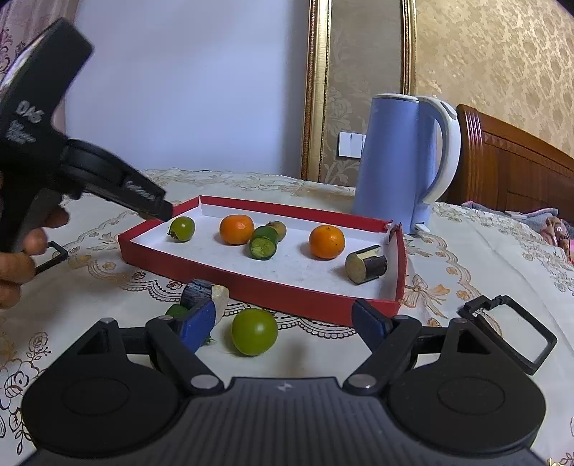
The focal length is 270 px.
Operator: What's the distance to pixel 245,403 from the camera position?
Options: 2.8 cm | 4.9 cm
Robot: 4.9 cm
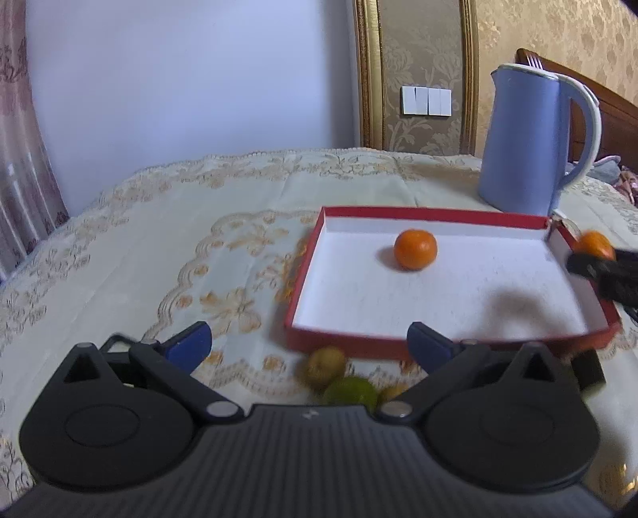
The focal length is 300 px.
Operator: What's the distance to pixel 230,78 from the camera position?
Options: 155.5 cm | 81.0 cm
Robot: 81.0 cm
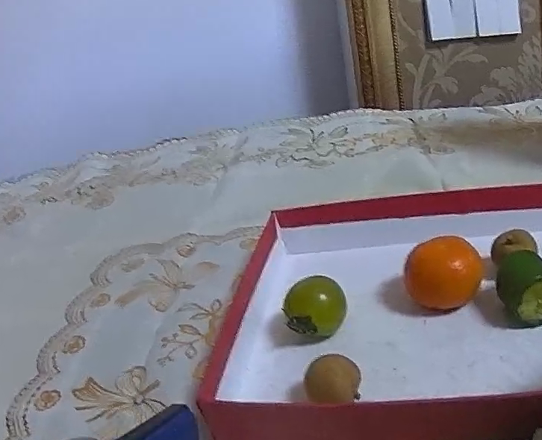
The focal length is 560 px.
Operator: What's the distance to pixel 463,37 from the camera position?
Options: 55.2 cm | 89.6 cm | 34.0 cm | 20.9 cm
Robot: 89.6 cm
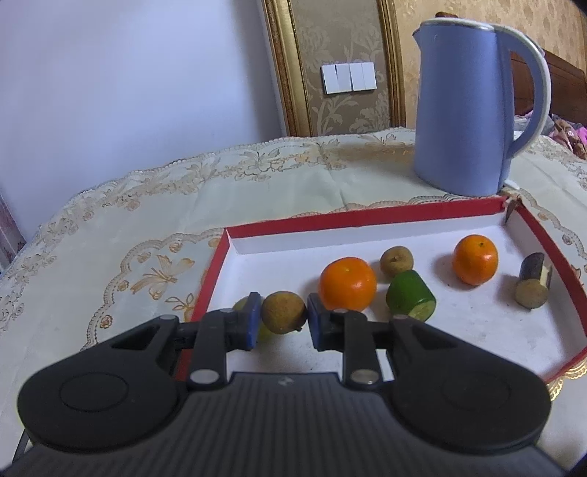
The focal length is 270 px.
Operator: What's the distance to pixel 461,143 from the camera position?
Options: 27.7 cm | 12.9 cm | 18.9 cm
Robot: 27.7 cm
